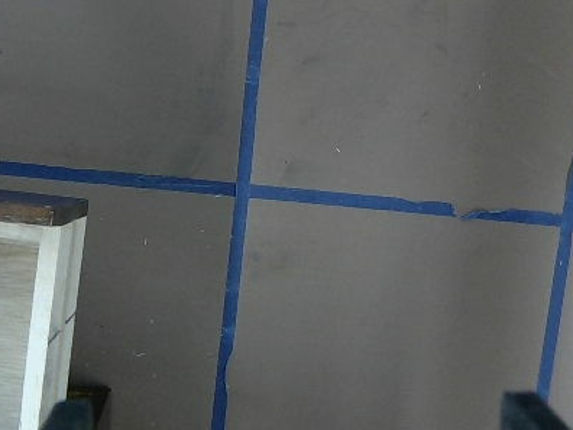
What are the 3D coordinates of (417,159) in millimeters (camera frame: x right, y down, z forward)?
(94, -40, 490)

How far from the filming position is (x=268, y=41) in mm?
466

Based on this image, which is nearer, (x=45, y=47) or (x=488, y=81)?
(x=45, y=47)

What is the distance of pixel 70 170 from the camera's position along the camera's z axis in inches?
18.44

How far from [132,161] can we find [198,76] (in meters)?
0.077

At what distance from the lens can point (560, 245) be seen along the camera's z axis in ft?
1.676

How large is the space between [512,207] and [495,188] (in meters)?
0.019

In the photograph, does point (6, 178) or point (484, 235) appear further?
point (484, 235)

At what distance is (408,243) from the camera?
0.500 m

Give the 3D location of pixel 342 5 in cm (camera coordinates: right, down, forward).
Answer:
(3.9, -14.7, 46.7)

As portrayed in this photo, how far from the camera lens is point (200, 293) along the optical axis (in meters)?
0.492

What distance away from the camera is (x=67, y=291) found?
34.7 centimetres

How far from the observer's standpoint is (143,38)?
1.501 feet

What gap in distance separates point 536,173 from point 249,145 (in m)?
0.209

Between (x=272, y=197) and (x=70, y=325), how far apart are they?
0.586 ft

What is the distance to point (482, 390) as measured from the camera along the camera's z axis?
52.5 centimetres

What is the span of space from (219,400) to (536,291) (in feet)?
0.813

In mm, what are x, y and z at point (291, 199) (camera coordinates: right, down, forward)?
(3, -12, 487)

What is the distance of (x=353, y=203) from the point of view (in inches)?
19.35

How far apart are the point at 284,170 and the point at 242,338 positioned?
0.128 m
